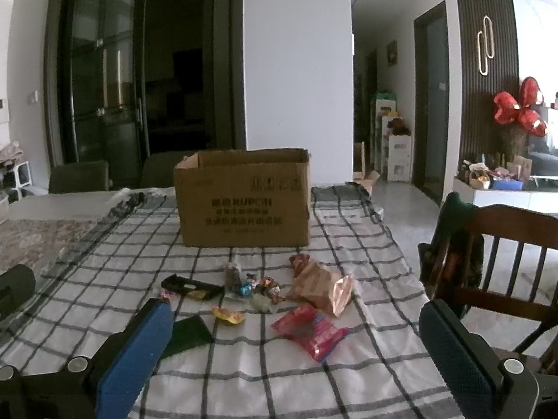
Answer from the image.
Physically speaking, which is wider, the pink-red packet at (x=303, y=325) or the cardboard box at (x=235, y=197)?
the cardboard box
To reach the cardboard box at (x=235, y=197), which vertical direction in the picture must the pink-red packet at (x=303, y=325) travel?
up
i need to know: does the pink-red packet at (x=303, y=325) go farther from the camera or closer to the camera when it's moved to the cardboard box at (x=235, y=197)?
farther
